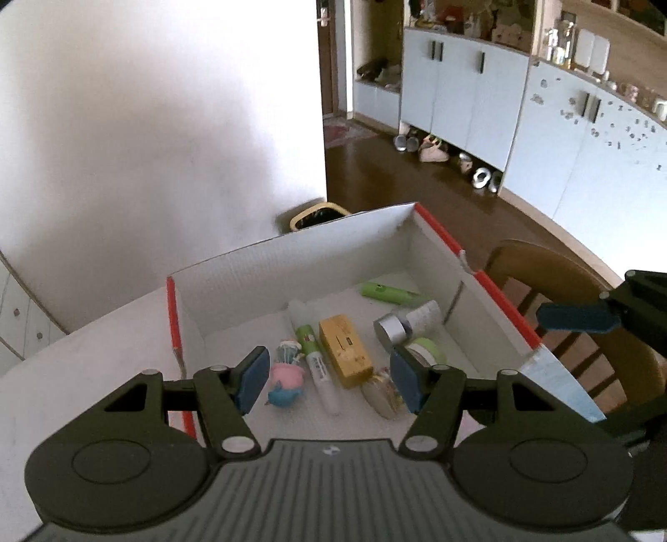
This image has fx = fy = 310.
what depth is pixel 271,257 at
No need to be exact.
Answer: It's 31 cm away.
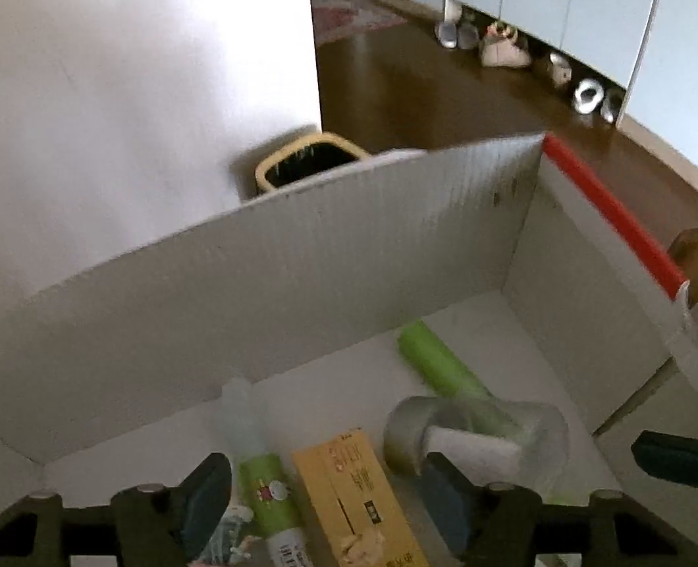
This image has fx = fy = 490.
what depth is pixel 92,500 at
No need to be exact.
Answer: It's 20 cm away.
